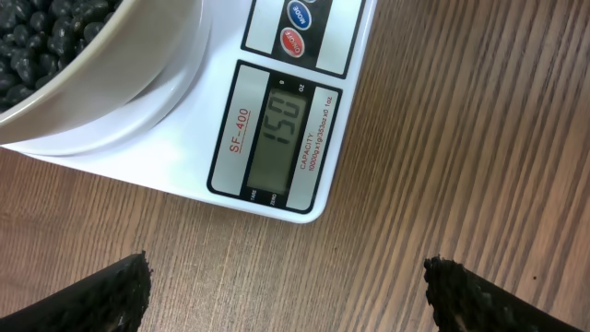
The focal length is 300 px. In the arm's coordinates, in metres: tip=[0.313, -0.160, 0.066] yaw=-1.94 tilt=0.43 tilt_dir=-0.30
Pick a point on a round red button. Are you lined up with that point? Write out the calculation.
Round red button: at (292, 41)
Spot straight below the gripper: (297, 228)
Offset right in the image ~ -0.004 m
Offset up in the image ~ 0.095 m
Image right, in the arm's axes = (cos(yaw), sin(yaw)) = (cos(-1.94), sin(-1.94)) = (-0.361, -0.933)
Image up, in the arm's axes = (-sin(yaw), cos(yaw)) = (0.933, -0.361)
Move = offset right * image right + offset up * image up = -0.004 * (-0.361, -0.933) + 0.095 * (0.933, -0.361) = (0.090, -0.031) m
Target = tip + move = (0.313, -0.160) + (0.090, -0.031) = (0.403, -0.191) m
Length of the move = sqrt(0.090**2 + (-0.031)**2) = 0.095 m
Lined up (within 0.02 m)? 0.095 >= 0.02, so no
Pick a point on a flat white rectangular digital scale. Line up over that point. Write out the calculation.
Flat white rectangular digital scale: at (184, 158)
Spot straight below the gripper: (297, 228)
Offset right in the image ~ -0.057 m
Offset up in the image ~ 0.036 m
Image right, in the arm's axes = (cos(yaw), sin(yaw)) = (cos(-1.94), sin(-1.94)) = (-0.361, -0.933)
Image up, in the arm's axes = (-sin(yaw), cos(yaw)) = (0.933, -0.361)
Move = offset right * image right + offset up * image up = -0.057 * (-0.361, -0.933) + 0.036 * (0.933, -0.361) = (0.054, 0.040) m
Target = tip + move = (0.313, -0.160) + (0.054, 0.040) = (0.367, -0.120) m
Length of the move = sqrt(0.054**2 + 0.040**2) = 0.067 m
Lined up before the move (within 0.02 m)? 0.067 >= 0.02, so no
